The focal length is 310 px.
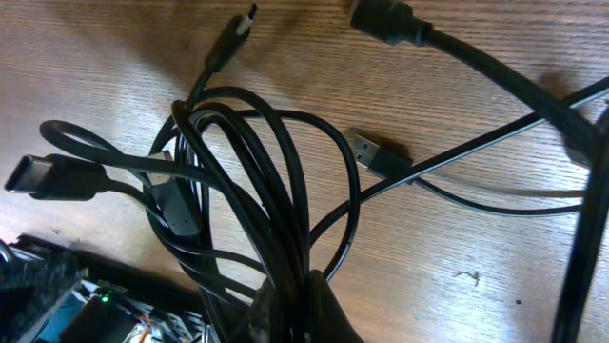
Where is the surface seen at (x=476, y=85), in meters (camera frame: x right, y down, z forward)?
(0.069, -0.033, 0.121)

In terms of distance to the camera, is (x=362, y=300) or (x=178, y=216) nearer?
(x=178, y=216)

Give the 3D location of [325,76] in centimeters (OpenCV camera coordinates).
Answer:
(1.1, -4.2, 14.0)

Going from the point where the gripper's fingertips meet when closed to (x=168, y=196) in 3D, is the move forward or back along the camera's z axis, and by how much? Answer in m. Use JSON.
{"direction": "forward", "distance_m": 0.035}

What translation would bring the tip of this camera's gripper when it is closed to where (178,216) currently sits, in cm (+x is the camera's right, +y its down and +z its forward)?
(-5.3, -1.5, 3.8)

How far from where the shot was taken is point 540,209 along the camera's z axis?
143mm

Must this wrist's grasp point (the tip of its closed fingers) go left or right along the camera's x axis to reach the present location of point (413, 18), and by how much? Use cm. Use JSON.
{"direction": "right", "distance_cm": 3.9}

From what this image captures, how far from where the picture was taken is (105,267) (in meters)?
0.39

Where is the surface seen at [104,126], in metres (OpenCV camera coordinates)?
(-0.141, -0.032, 0.219)

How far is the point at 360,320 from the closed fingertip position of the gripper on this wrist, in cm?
19.9

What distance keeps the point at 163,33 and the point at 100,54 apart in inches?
2.09

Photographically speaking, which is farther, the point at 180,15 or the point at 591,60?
the point at 180,15

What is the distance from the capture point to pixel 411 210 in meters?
0.17

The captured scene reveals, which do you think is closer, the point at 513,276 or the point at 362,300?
the point at 513,276

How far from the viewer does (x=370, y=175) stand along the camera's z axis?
0.17 meters

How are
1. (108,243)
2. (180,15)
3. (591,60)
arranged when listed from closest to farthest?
(591,60) → (180,15) → (108,243)

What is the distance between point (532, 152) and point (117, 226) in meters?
0.35

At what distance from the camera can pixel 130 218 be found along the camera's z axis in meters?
0.29

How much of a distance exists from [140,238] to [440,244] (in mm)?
281

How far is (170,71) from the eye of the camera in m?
0.17

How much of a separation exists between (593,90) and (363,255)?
0.478 feet

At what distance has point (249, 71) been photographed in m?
0.15

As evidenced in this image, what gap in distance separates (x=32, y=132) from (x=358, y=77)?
0.28 m

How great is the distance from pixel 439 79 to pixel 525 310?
0.16 m

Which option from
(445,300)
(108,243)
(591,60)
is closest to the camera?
(591,60)

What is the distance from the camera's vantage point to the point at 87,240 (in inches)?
14.54

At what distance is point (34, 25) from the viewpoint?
7.17 inches
